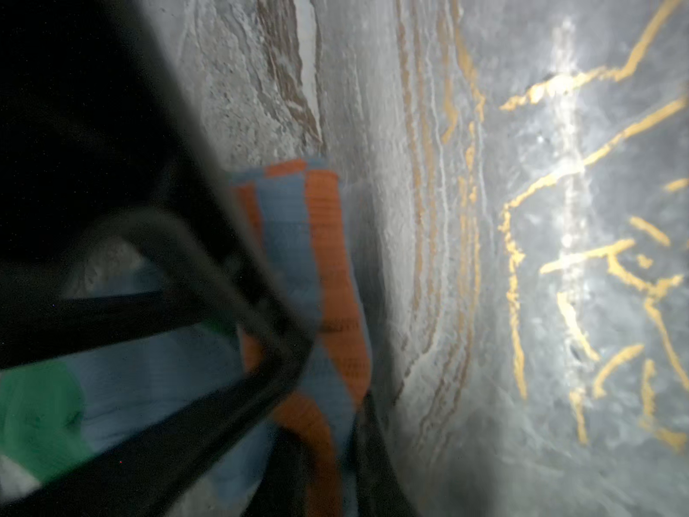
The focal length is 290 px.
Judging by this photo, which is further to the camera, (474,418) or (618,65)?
(474,418)

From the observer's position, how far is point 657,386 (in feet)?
0.251

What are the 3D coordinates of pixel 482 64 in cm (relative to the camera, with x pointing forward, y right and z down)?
(7.7, 3.7, -4.9)

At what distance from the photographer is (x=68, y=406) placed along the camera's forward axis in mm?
143

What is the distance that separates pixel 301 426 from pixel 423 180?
0.070m

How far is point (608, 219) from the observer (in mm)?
74

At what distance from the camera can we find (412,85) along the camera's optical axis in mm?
83

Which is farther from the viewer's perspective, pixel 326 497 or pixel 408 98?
pixel 408 98

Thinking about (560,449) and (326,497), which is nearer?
(326,497)

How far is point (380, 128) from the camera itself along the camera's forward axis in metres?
0.087

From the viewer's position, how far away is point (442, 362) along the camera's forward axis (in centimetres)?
9.2

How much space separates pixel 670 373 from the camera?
2.97 inches

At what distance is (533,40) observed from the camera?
0.073 meters

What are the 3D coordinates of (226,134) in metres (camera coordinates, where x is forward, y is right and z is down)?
(0.105, -0.044, -0.043)

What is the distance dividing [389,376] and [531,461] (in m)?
0.045

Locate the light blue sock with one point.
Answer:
(286, 233)

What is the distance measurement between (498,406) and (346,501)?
0.052m

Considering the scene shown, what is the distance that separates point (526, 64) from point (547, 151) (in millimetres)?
22
